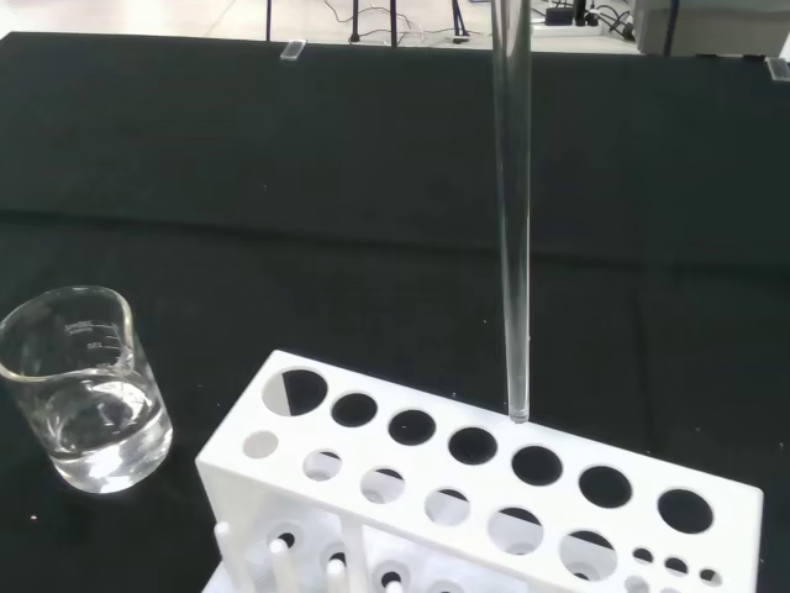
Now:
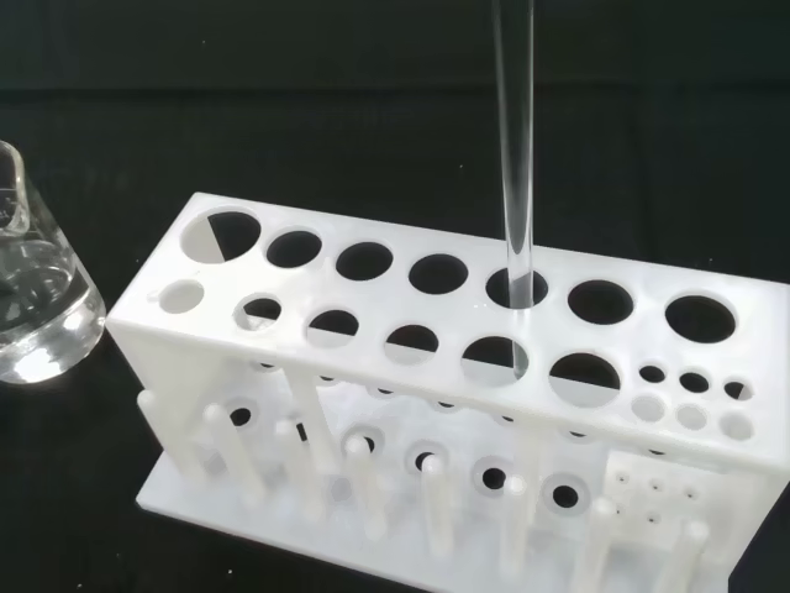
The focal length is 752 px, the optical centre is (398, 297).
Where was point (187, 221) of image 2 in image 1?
[267, 376]
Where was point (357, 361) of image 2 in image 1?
[402, 517]
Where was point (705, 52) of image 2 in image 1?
[705, 241]
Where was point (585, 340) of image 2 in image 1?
[590, 520]
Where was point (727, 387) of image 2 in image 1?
[702, 573]
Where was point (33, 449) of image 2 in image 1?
[103, 553]
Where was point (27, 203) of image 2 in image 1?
[133, 346]
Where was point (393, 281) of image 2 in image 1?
[435, 448]
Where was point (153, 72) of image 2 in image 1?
[224, 209]
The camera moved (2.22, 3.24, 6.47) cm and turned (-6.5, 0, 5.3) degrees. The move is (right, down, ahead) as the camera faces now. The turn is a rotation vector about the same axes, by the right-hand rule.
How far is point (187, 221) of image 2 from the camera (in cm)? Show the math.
Match in image 1: (267, 376)
Lens distortion: small
Without the rotation = (267, 376) rotated by (6.5, 0, -5.3) degrees = (272, 302)
Disparity in x = 272 − 187 = 85 px
Pixels from centre = 272 − 398 = -126 px
Depth = (focal length × move right − pixels from centre × move ahead) ÷ disparity = (752 × 2.22 − (-126) × 6.47) ÷ 85 = (1669.44 − (-815.22)) ÷ 85 = 2484.66 ÷ 85 = 29.2 cm
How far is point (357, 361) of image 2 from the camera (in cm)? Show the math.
Match in image 1: (402, 517)
Lens distortion: small
Without the rotation = (402, 517) rotated by (6.5, 0, -5.3) degrees = (418, 426)
Disparity in y = 426 − 361 = 65 px
Pixels from centre = 426 − 297 = 129 px
Depth = (focal length × move down − pixels from centre × move ahead) ÷ disparity = (752 × 3.24 − 129 × 6.47) ÷ 65 = (2436.48 − 834.63) ÷ 65 = 1601.85 ÷ 65 = 24.6 cm
